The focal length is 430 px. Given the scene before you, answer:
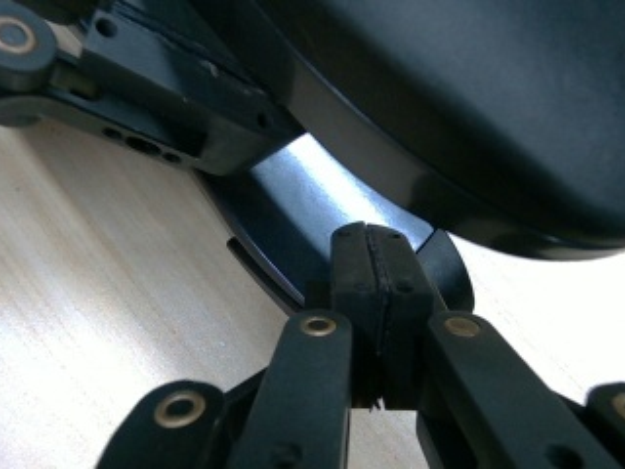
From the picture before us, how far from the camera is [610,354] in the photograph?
0.129 metres

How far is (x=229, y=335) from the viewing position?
120mm

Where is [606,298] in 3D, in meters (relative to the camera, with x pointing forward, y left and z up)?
(0.136, -0.097, -0.021)

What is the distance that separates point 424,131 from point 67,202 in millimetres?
120

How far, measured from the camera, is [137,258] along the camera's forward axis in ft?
0.410

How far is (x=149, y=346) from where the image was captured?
0.117 m

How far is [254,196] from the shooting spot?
127mm

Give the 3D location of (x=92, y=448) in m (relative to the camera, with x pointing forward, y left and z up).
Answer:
(0.108, 0.055, -0.054)

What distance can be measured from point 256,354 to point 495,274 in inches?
3.09

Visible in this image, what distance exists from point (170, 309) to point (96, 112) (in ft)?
0.200

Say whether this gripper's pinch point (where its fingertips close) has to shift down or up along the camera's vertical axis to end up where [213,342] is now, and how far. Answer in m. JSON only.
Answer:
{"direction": "down", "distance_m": 0.024}

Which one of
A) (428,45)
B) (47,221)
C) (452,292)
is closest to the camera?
(428,45)

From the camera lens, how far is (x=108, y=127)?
84 mm

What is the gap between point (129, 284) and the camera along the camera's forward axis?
0.122 meters

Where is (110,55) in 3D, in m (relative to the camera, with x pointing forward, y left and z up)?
(0.072, 0.034, 0.030)

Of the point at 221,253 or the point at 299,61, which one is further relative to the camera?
the point at 221,253

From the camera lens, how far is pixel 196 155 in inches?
3.57

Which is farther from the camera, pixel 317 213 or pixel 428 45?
pixel 317 213

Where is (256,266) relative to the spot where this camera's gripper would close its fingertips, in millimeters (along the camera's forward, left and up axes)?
(10, 29, -3)

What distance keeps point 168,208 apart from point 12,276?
0.045 meters

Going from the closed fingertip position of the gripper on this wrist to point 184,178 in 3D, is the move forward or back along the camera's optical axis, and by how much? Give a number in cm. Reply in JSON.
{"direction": "forward", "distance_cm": 2.2}

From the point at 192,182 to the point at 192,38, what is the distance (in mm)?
60

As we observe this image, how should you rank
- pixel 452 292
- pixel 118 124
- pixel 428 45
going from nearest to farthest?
pixel 428 45 → pixel 118 124 → pixel 452 292

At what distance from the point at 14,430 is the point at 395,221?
11.2 centimetres

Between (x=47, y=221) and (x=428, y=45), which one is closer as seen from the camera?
(x=428, y=45)

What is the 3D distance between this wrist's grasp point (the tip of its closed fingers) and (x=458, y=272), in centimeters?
2.5

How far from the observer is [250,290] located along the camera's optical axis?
12.5 centimetres
